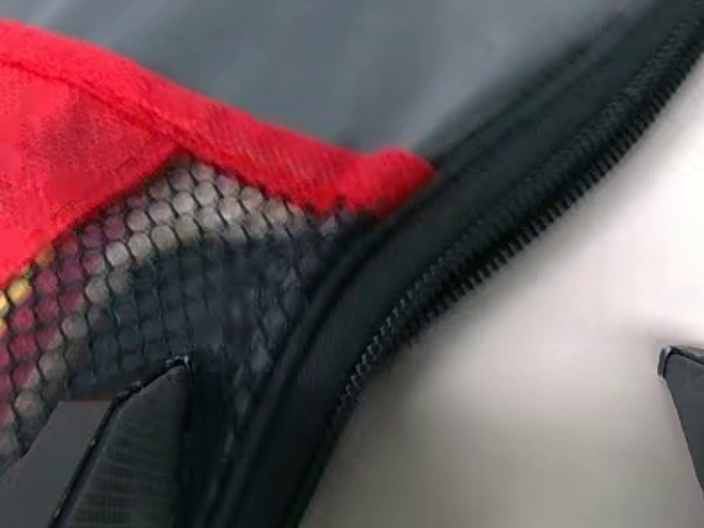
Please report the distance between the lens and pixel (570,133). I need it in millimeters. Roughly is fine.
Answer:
112
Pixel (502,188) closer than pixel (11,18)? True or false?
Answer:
true
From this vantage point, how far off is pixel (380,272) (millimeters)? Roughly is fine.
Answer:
104
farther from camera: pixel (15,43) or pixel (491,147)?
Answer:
pixel (15,43)
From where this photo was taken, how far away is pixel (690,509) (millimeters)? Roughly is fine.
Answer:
95
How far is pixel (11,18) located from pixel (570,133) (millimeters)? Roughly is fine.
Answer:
113
